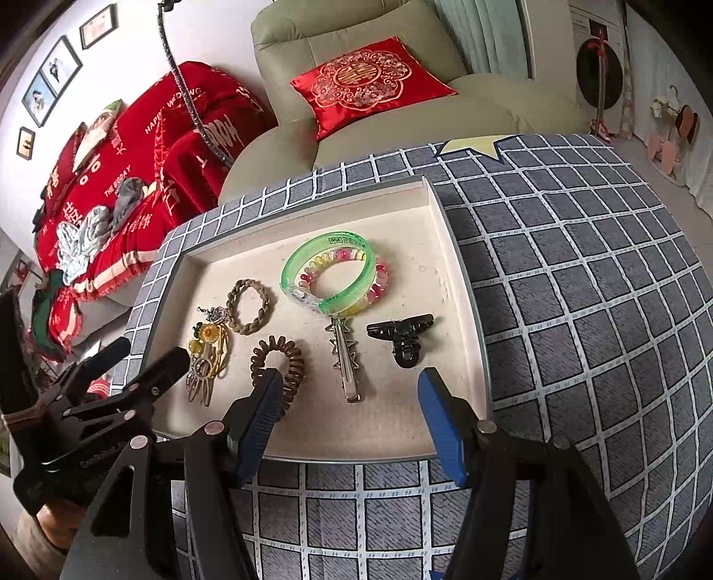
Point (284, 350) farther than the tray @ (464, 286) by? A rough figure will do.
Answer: The gap is 32 millimetres.
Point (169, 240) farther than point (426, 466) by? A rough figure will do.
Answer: The gap is 256 millimetres.
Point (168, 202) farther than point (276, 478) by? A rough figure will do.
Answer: The gap is 536 millimetres.
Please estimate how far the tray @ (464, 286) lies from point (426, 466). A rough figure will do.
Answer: About 111 millimetres, straight-line.
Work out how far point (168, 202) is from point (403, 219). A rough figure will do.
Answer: Around 812 millimetres.
